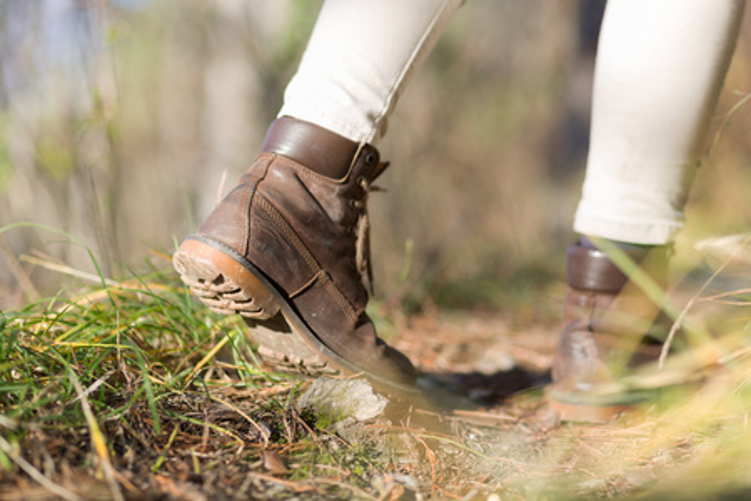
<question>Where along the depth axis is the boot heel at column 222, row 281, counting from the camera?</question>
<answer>77.9cm</answer>
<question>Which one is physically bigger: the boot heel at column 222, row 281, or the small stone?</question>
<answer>the boot heel</answer>
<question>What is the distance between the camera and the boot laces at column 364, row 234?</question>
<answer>87.4cm</answer>
